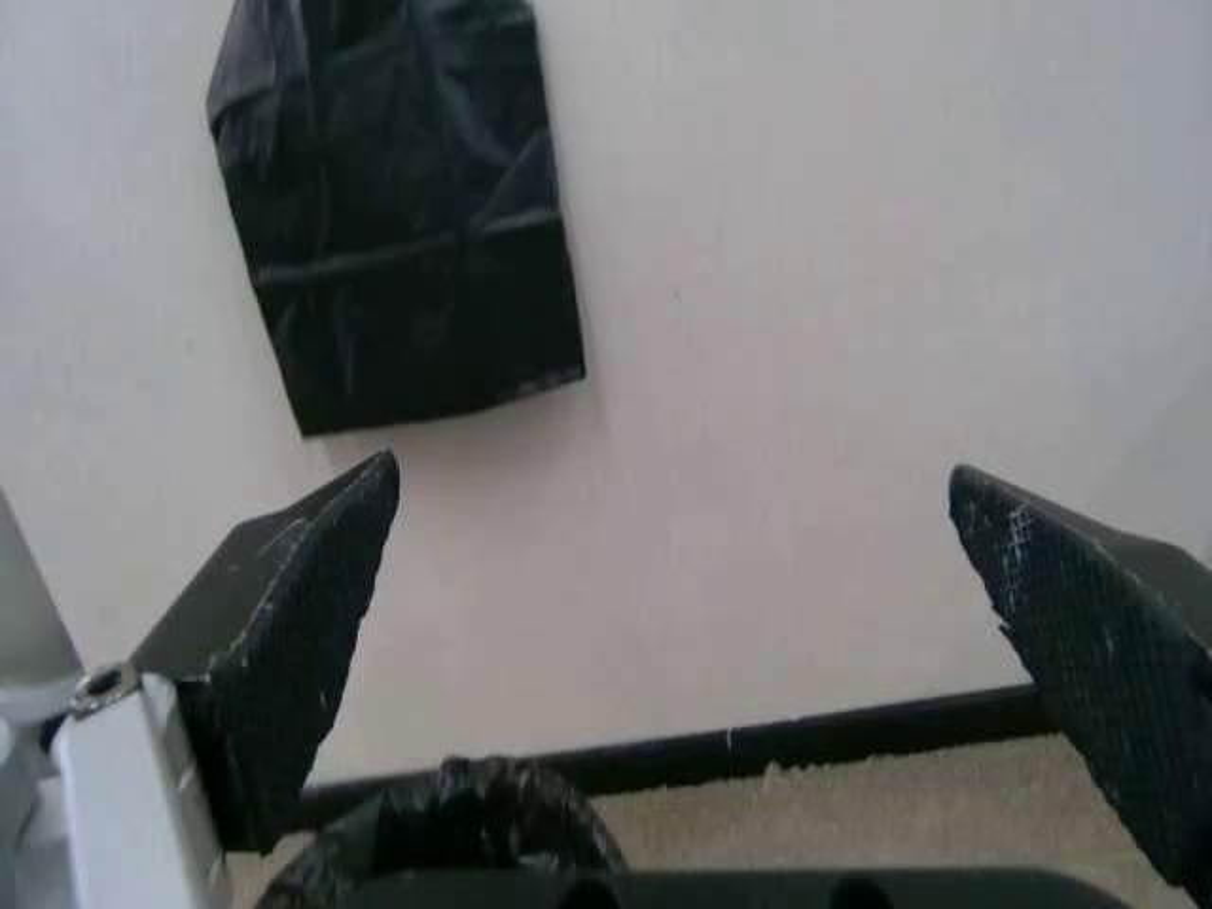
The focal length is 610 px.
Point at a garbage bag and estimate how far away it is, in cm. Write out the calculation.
Pixel: (381, 131)
Edges: (238, 223), (555, 176)
Size in the image = √((555 − 238)² + (223 − 176)²) = 320 px
True size ≈ 29.4 cm
Distance = focal length × true size ÷ size in the image = 610 × 29.4 ÷ 320 = 56.0 cm
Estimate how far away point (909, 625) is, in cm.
67.5
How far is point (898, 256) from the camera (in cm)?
55.9
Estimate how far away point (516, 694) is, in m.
0.737
